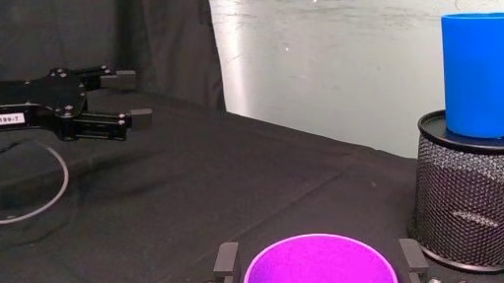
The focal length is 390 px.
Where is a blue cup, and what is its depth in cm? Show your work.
Location: (488, 46)
Edge pixels: (492, 13), (492, 137)
Span in pixels = 137 - 13 = 124 px
True span ~ 8.4 cm
Distance from the camera = focal length * true span / span in pixels = 390 * 8.4 / 124 = 26.4 cm
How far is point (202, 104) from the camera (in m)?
0.98
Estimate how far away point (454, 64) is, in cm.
26.3
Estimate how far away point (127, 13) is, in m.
0.83
